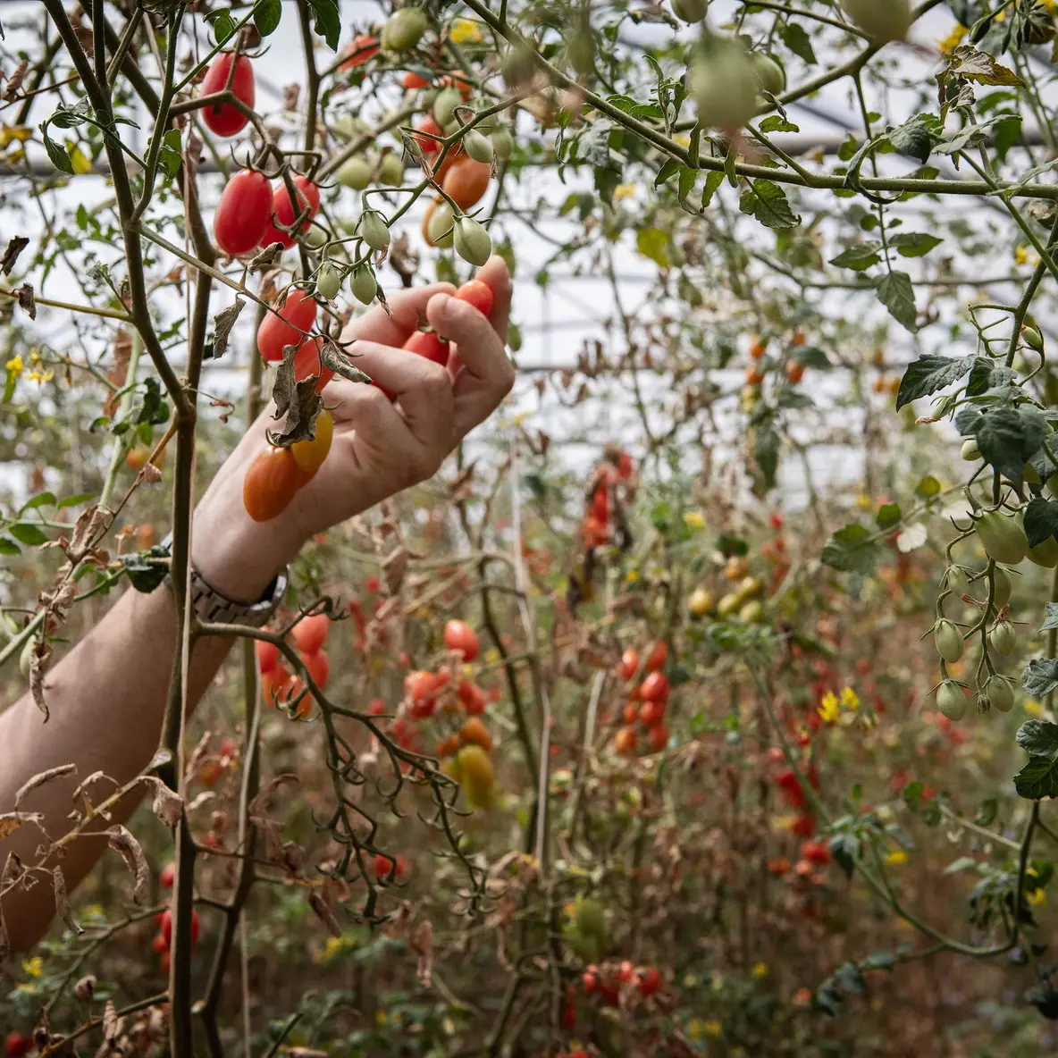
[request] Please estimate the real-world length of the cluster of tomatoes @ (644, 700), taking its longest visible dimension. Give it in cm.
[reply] It comes to about 10.8 centimeters.
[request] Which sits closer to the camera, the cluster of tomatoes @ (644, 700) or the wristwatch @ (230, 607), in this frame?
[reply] It looks like the wristwatch is nearer.
